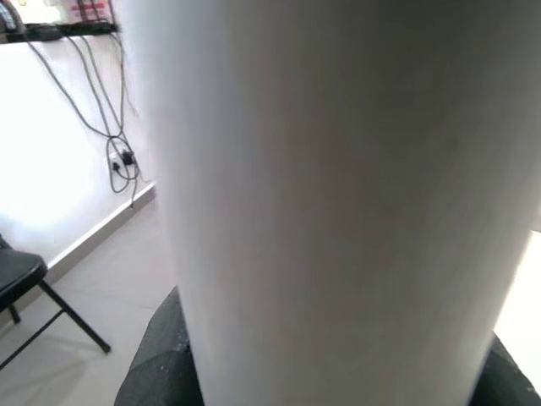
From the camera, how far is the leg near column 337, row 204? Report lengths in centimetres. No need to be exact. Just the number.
5
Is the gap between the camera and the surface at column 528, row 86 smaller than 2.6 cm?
Nope.
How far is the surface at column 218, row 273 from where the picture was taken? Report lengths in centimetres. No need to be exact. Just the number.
6
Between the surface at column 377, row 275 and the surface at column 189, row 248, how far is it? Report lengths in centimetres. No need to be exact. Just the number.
3
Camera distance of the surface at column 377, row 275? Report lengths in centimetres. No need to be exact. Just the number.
6
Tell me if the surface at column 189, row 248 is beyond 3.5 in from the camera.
Nope.
